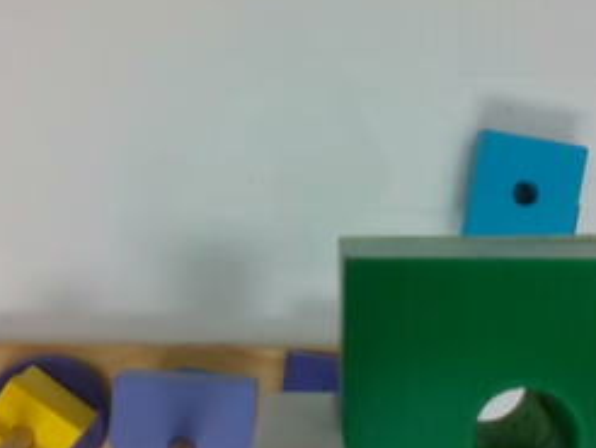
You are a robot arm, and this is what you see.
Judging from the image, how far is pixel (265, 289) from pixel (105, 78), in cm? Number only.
17.4
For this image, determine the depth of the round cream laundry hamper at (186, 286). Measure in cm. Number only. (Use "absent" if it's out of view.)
absent
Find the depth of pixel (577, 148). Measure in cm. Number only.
47.0
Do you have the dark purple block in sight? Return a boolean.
true
